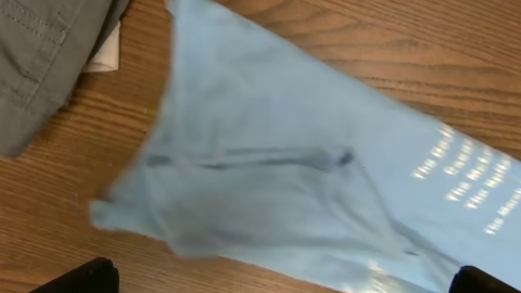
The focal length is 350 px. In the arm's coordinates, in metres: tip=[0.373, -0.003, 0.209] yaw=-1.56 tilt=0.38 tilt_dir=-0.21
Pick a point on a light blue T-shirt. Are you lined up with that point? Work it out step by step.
Light blue T-shirt: at (296, 178)
Spot straight below the gripper: (264, 172)
Offset right in the image ~ 0.027 m
Offset up in the image ~ -0.004 m
Image right, in the arm's axes = (cos(yaw), sin(yaw)) = (cos(-1.56), sin(-1.56)) = (0.011, -1.000)
Image up, in the arm's axes = (-sin(yaw), cos(yaw)) = (1.000, 0.011)
Move = offset right * image right + offset up * image up = 0.027 * (0.011, -1.000) + (-0.004) * (1.000, 0.011) = (-0.004, -0.027) m
Target = tip + move = (0.373, -0.003) + (-0.004, -0.027) = (0.369, -0.030) m
Distance to move = sqrt((-0.004)**2 + (-0.027)**2) = 0.027 m
Lined up (within 0.02 m)? 0.027 >= 0.02, so no
